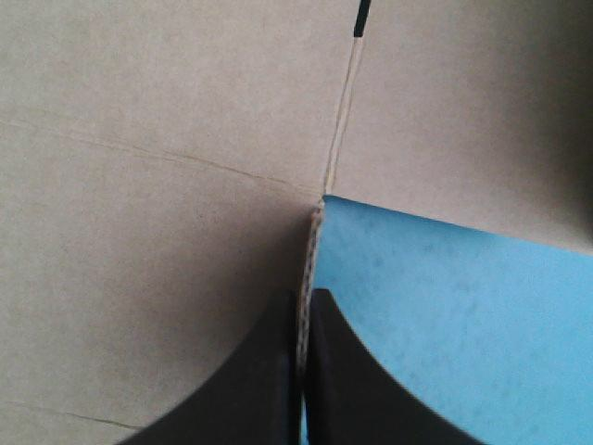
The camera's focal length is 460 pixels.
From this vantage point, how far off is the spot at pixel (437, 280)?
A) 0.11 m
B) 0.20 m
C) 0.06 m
B) 0.20 m
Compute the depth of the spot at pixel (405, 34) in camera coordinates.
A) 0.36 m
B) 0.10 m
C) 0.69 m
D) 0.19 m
D) 0.19 m
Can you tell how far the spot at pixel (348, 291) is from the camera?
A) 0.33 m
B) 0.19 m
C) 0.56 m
B) 0.19 m
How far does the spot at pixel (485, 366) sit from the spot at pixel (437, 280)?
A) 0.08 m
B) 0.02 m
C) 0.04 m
C) 0.04 m
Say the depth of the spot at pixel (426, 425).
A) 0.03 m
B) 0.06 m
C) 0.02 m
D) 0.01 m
B) 0.06 m
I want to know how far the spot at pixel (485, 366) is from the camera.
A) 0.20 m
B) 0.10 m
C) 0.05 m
A) 0.20 m
